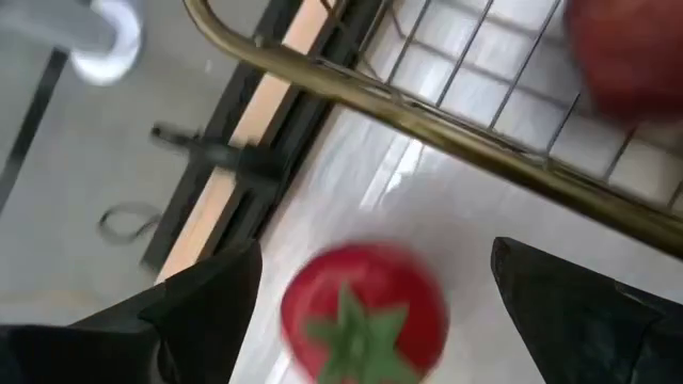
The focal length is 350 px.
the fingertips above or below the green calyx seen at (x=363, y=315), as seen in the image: above
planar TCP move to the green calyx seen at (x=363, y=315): 0.3 cm to the left, 3.0 cm down
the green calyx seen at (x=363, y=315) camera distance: 12.8 cm
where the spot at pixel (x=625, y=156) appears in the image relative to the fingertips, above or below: above
